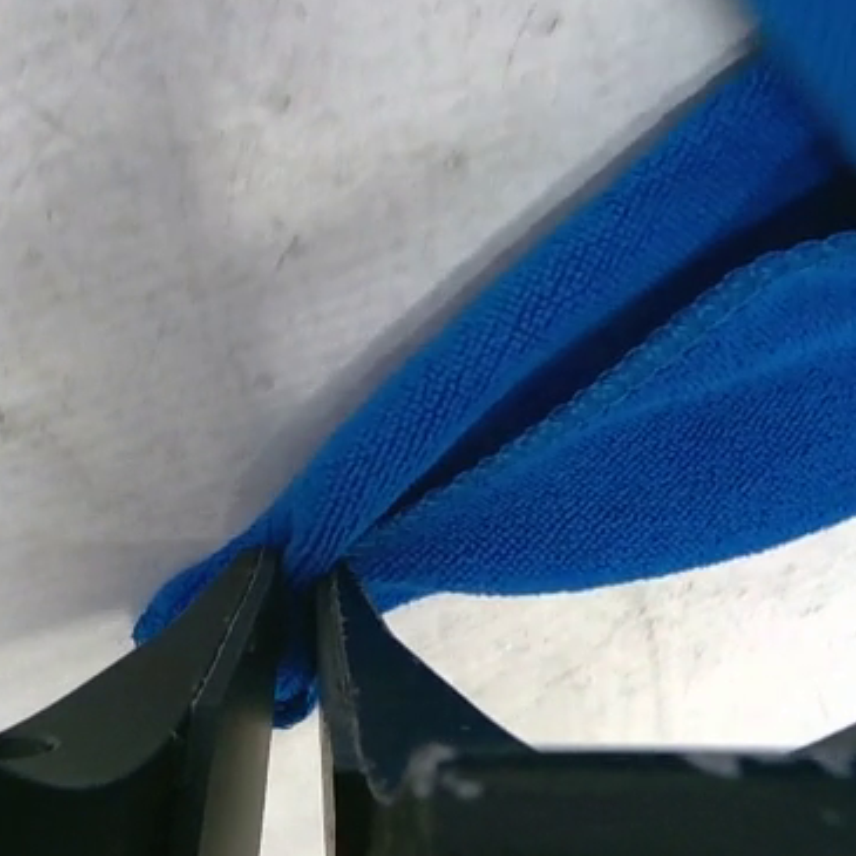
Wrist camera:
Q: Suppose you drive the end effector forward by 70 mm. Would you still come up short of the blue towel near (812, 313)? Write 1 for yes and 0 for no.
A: 0
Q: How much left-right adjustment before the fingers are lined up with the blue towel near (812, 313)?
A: right by 82 mm
